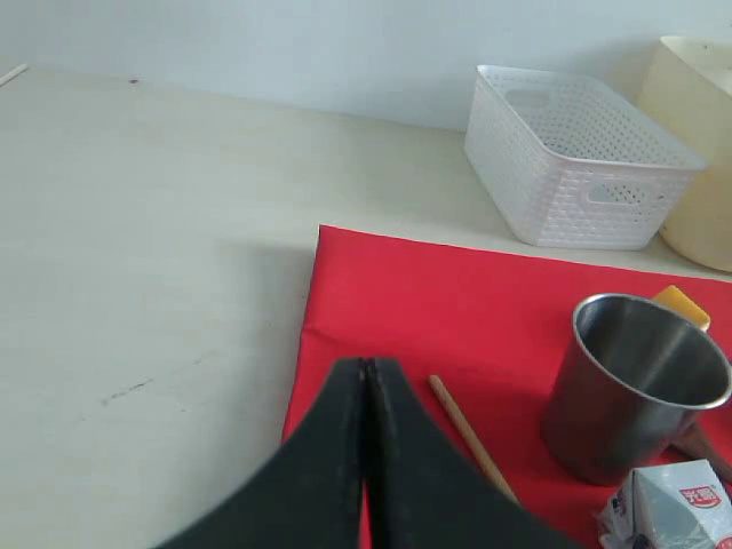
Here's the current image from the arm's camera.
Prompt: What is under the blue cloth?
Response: The cloth is red, not blue, and it lies on a pale tabletop.

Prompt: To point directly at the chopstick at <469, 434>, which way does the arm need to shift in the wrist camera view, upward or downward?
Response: down

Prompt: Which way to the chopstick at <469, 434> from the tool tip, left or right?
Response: right

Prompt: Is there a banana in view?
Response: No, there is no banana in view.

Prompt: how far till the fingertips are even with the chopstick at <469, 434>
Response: roughly 15.7 cm

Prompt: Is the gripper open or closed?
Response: The gripper looks closed, with its dark fingers together.

